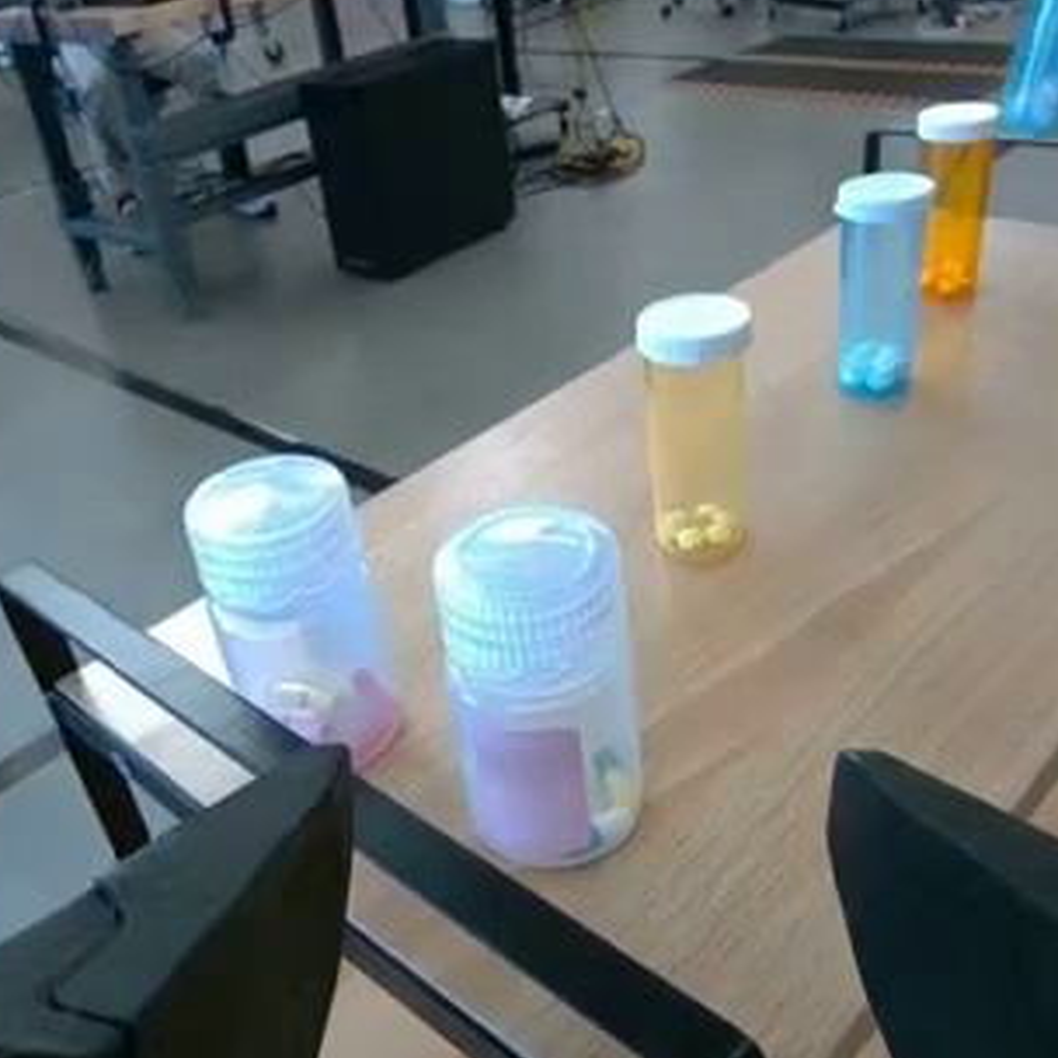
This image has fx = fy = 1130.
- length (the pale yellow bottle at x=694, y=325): 6.5 cm
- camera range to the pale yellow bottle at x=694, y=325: 26.1 cm
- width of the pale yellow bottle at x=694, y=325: 2.4 cm
